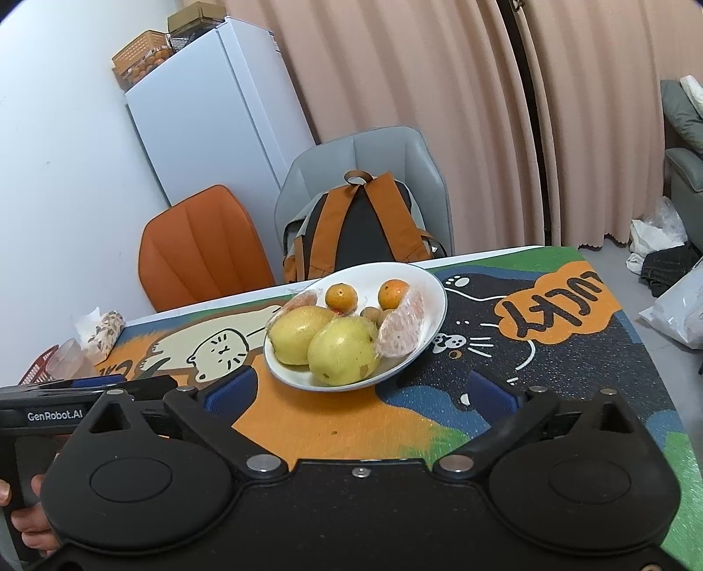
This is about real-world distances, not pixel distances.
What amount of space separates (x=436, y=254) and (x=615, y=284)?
3.871 feet

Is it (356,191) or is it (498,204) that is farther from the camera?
(498,204)

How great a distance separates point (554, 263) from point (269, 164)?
95.4 cm

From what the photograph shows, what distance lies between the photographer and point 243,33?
2.720 feet

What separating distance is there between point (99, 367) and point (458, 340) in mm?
713

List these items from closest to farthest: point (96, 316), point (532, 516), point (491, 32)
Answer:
point (532, 516)
point (96, 316)
point (491, 32)

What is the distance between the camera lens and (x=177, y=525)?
35mm

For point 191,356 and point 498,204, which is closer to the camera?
point 191,356

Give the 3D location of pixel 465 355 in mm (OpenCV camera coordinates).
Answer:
(104, 66, 311)

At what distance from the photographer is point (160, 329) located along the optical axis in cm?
58.5

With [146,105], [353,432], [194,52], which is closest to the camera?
[353,432]

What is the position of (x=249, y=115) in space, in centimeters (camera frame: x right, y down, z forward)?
(-37.3, -58.3, 93.9)

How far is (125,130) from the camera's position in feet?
3.064

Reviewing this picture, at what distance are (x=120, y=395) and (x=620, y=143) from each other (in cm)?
186.6

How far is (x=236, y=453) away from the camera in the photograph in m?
0.058

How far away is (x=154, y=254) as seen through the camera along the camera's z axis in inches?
39.94

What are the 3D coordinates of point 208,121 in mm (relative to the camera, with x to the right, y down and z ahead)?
(-534, -589, 951)

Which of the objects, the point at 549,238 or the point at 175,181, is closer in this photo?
the point at 175,181

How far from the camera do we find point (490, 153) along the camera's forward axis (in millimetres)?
1333

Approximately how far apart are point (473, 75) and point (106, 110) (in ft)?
4.973

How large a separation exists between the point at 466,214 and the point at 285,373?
1389 millimetres

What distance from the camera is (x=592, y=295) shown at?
30.9 centimetres

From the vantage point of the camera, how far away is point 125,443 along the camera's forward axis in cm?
5.2
